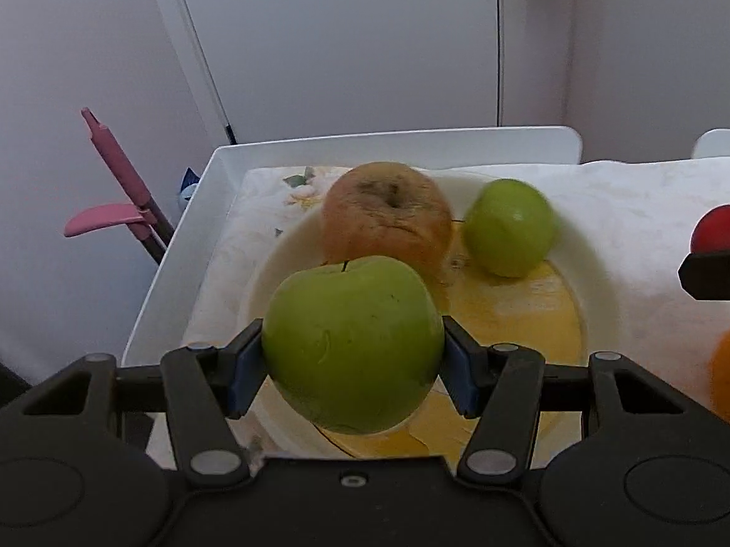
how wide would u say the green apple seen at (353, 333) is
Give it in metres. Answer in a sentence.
Edge to edge, the green apple seen at (353, 333) spans 0.048 metres.
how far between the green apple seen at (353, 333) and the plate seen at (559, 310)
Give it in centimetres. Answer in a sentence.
The estimated distance from the plate seen at (559, 310) to the green apple seen at (353, 333) is 17.1 centimetres.
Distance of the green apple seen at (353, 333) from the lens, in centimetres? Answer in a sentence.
The green apple seen at (353, 333) sits 11.3 centimetres from the camera.
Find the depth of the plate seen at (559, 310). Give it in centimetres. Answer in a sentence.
From the lens, the plate seen at (559, 310) is about 23.9 centimetres away.
